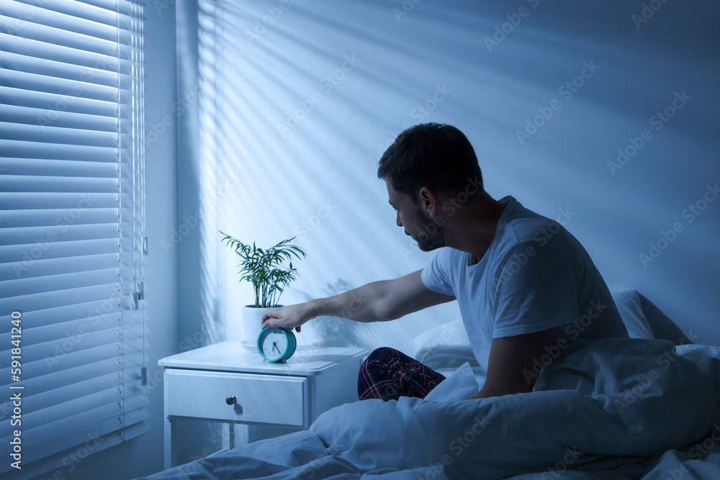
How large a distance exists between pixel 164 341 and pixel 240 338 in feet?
1.03

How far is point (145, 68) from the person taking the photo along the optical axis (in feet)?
7.00

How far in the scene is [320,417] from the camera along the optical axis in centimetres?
103

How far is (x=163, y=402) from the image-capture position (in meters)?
2.21

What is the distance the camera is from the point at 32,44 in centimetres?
167

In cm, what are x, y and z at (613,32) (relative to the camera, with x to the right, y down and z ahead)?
(82, -67, 178)

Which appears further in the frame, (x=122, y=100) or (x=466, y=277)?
(x=122, y=100)

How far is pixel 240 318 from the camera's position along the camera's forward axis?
225 cm

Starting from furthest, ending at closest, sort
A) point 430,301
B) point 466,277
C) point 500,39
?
point 500,39
point 430,301
point 466,277

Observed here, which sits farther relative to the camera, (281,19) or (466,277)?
(281,19)

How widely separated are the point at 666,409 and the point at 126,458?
184 centimetres

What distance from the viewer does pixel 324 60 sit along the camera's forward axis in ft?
6.98

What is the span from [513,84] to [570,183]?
0.39 m

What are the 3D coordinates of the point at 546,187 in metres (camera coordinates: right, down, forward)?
(0.62, -0.18, 1.85)

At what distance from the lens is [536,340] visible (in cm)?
106

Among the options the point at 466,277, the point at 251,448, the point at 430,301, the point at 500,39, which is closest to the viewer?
the point at 251,448

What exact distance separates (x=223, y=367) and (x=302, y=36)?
1283mm

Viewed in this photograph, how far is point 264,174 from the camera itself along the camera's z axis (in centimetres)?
221

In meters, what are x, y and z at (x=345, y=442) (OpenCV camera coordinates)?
(-0.02, 0.33, 0.91)

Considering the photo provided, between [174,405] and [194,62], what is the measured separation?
1.37 m

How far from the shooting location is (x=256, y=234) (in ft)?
7.27

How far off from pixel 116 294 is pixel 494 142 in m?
1.44

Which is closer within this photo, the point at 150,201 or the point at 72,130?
the point at 72,130
